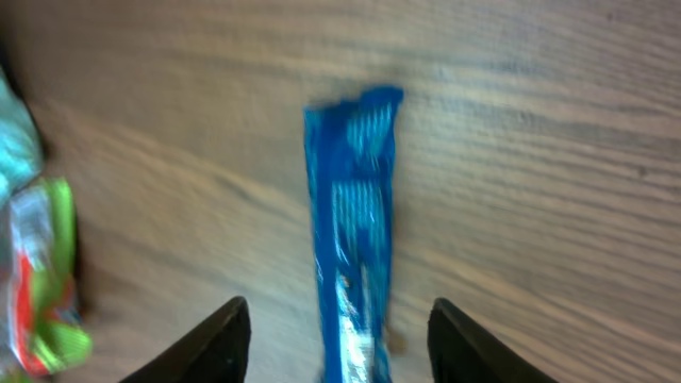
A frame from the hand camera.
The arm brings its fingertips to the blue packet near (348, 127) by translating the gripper 0.5 centimeters to the right, 2.4 centimeters up and 11.2 centimeters forward.
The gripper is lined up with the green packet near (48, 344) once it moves 18.4 centimeters to the left and 10.8 centimeters down.
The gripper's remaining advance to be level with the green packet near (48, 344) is 8.3 centimeters.
